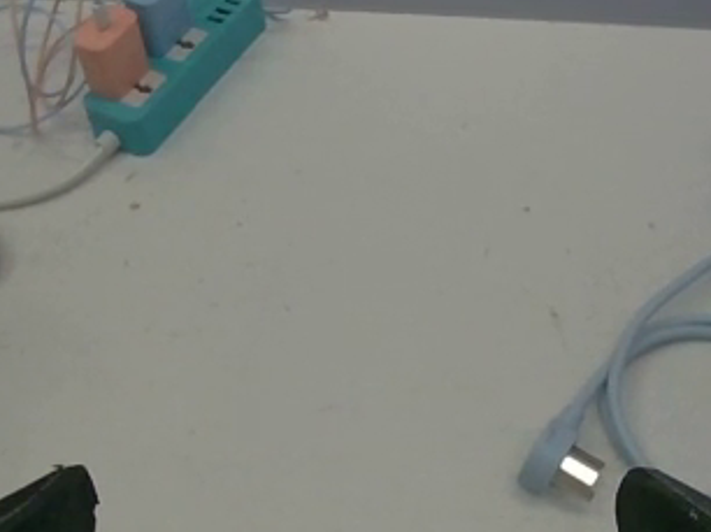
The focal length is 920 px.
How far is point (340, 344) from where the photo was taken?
0.515m

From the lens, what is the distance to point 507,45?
671mm

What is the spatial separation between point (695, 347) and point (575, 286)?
0.247ft

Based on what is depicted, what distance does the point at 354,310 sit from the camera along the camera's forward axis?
20.85 inches

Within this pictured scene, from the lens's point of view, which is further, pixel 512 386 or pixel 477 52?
pixel 477 52

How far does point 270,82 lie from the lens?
660mm

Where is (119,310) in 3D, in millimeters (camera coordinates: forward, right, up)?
(539, -139, -26)

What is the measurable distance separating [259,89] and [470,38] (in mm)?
156

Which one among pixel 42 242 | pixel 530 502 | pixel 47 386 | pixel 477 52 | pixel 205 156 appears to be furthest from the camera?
pixel 477 52

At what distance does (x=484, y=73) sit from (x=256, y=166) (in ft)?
0.571

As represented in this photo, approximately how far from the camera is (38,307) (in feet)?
1.786

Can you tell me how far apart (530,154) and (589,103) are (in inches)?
2.50

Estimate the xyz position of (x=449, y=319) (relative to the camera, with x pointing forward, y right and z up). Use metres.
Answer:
(0.522, 0.053, -0.031)

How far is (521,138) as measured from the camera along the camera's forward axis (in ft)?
2.005

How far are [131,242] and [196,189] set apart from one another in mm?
56

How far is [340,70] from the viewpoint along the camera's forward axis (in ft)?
2.182

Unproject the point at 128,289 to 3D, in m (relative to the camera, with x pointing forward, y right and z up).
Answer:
(0.550, -0.135, -0.015)

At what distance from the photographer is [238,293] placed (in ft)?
1.779

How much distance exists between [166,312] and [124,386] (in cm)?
5.4

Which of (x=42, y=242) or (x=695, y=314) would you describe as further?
(x=42, y=242)

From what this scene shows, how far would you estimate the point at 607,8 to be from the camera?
701mm

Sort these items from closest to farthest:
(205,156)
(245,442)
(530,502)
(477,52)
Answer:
(530,502), (245,442), (205,156), (477,52)

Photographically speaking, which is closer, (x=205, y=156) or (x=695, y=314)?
(x=695, y=314)
